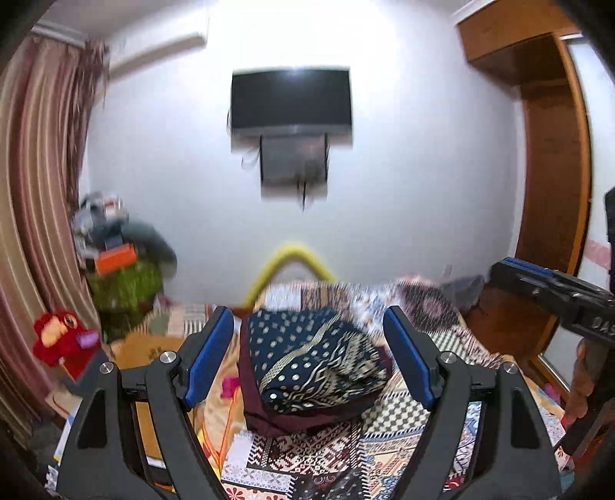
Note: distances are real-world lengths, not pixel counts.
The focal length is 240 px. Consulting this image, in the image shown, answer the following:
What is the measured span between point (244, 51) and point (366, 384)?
1.727 meters

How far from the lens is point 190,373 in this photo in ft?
0.245

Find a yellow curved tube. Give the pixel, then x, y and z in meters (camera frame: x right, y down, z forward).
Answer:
(293, 250), at (-0.099, 0.009, 1.528)

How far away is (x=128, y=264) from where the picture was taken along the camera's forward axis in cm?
107.5

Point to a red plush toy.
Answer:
[58, 342]

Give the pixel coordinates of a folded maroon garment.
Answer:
[277, 415]

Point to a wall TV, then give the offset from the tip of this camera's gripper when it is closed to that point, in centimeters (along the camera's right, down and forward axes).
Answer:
(292, 100), offset (-9.0, -88.5, 103.8)

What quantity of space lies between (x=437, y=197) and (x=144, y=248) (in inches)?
78.67

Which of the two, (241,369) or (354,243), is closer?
(241,369)

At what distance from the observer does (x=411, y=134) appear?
1.333m

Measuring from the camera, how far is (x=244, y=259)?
1.534 m

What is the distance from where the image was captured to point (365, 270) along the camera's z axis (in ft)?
5.339

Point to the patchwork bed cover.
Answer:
[346, 454]

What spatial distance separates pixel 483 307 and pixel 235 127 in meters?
2.268

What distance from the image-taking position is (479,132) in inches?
52.35

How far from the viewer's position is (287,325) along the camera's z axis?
0.423 meters

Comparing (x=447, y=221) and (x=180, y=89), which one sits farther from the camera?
(x=447, y=221)

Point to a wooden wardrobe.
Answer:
(550,154)

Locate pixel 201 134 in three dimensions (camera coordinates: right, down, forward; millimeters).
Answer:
(-667, -713, 1248)

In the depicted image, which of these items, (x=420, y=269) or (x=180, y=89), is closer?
(x=180, y=89)

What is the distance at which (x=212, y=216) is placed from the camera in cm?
142.5

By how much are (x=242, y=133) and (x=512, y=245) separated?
8.152ft

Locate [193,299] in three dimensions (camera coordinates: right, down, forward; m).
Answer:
(-0.859, 0.377, 1.605)
